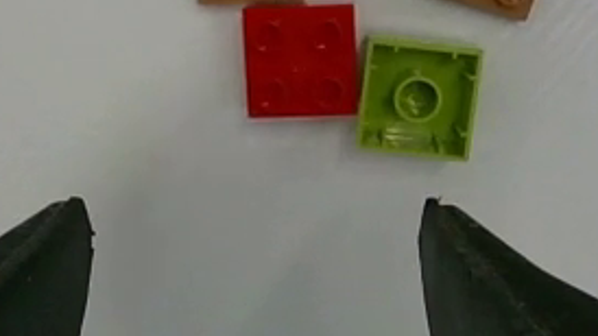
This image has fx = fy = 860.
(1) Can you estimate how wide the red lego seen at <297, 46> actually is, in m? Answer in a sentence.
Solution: The estimated width of the red lego seen at <297, 46> is 0.031 metres.
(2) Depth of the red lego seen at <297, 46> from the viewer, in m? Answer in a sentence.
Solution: In this image, the depth of the red lego seen at <297, 46> is roughly 0.240 metres.
